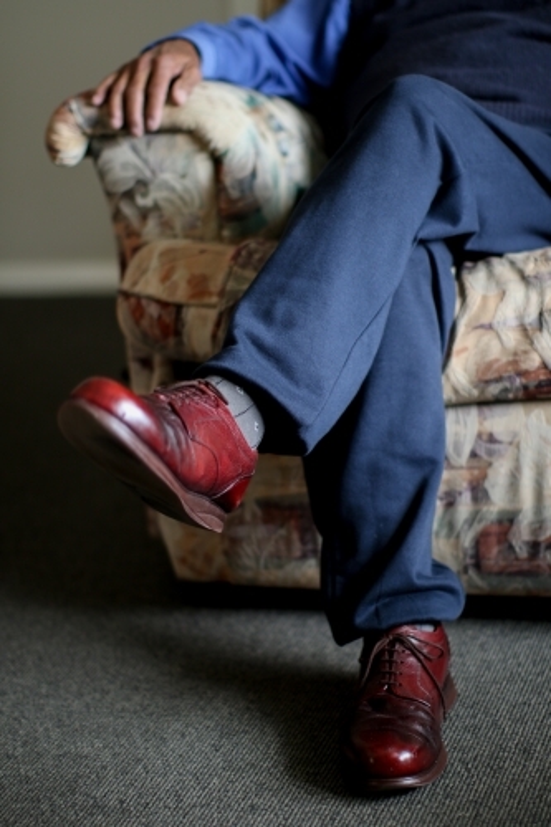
**Question:** How far is pixel x=379, y=179 beyond the shoe sole at pixel x=134, y=463 as seen from the camera? (Unit: m) Format: JSON
**Answer:** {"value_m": 0.23}

**Question:** distance from camera to the red leather shoe at pixel x=164, y=445? (Unit: m) Format: JSON
**Answer:** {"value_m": 1.53}

**Question:** What distance separates the trouser leg at pixel x=391, y=468 from the camera? (Unit: m) Format: JSON
**Answer:** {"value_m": 1.76}

